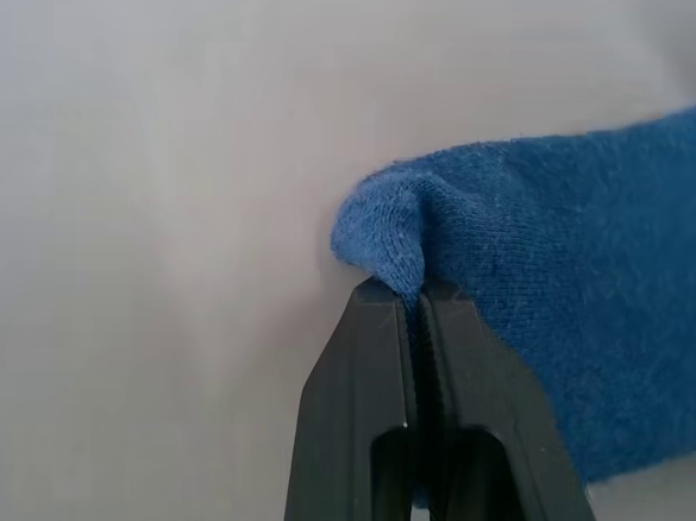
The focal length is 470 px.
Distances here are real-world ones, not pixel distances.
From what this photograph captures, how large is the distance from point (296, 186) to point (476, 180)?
0.140 feet

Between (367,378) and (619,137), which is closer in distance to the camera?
(367,378)

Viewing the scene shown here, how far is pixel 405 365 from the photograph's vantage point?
68mm

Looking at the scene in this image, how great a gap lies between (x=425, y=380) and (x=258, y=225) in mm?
58

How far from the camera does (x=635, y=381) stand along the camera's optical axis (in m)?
0.097

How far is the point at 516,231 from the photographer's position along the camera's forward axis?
102mm

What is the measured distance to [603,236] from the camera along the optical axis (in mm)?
106

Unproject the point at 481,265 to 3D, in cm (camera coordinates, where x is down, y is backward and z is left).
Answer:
(0.1, -9.8, -2.8)

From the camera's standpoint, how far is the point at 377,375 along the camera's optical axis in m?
0.065

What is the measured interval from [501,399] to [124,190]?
99mm

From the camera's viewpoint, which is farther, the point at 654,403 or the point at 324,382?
the point at 654,403

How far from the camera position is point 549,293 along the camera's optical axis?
9.9 centimetres

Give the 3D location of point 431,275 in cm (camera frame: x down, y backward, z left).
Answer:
(0.3, -8.8, -1.6)

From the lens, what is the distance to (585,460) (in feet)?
0.305

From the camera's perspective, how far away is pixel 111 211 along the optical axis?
0.372 feet

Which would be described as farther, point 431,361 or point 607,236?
point 607,236

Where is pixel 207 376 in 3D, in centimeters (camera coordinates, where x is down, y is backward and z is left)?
(2.4, -9.8, 2.9)

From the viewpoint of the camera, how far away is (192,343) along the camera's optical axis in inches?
4.00

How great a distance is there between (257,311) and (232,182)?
0.113 ft
